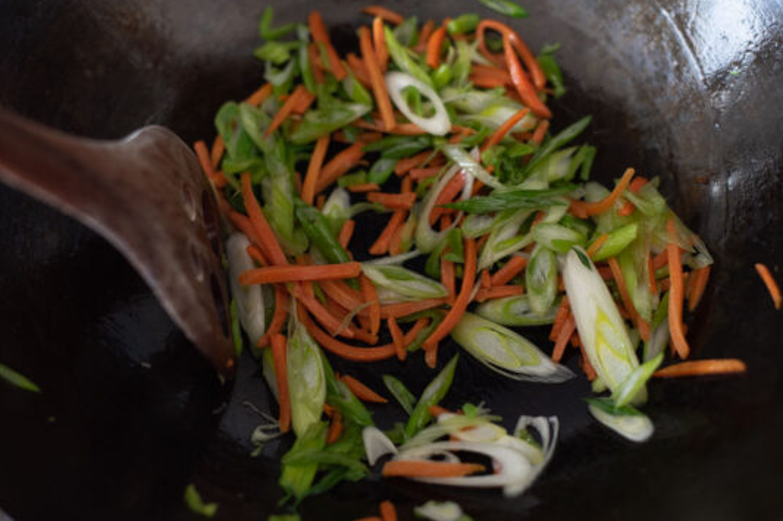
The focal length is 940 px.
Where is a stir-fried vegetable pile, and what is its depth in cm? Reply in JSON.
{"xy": [438, 247], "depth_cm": 36.5}
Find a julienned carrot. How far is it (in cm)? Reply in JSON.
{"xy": [676, 294], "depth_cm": 33.8}
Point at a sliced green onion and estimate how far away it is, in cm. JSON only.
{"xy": [598, 322], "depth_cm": 33.7}
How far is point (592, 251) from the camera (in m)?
0.349
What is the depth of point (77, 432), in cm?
31.3
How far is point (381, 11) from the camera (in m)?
0.419
